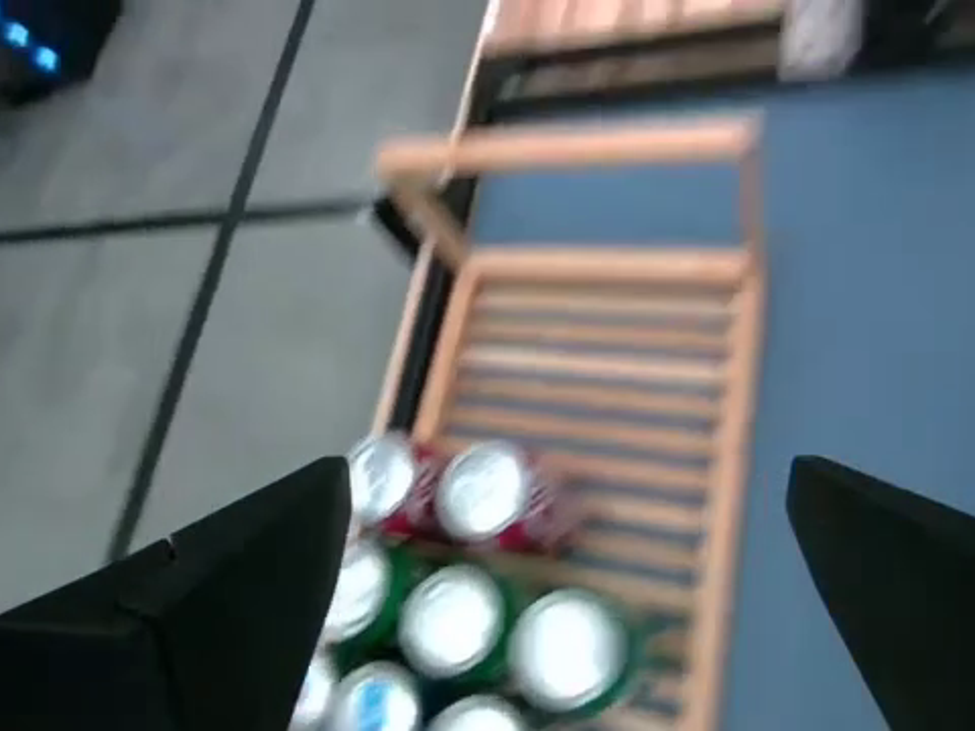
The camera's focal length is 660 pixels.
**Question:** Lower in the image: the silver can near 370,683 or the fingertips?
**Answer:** The silver can near 370,683

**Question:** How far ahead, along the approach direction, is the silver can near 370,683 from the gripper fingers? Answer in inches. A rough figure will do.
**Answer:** About 7 in

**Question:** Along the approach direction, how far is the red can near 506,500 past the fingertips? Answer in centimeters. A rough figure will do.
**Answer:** About 23 cm

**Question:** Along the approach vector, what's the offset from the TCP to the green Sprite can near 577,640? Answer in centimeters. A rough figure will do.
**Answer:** About 16 cm

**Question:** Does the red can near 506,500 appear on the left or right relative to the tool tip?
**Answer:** Left

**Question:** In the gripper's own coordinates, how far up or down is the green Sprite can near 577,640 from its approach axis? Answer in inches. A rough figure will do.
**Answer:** 7 in down

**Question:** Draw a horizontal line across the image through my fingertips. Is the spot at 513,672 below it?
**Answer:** Yes

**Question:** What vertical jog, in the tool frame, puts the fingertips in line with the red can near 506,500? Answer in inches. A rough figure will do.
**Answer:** 6 in down

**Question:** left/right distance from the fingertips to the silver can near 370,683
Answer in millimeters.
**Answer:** 84 mm left

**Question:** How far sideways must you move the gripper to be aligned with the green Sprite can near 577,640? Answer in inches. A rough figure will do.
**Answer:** 1 in right

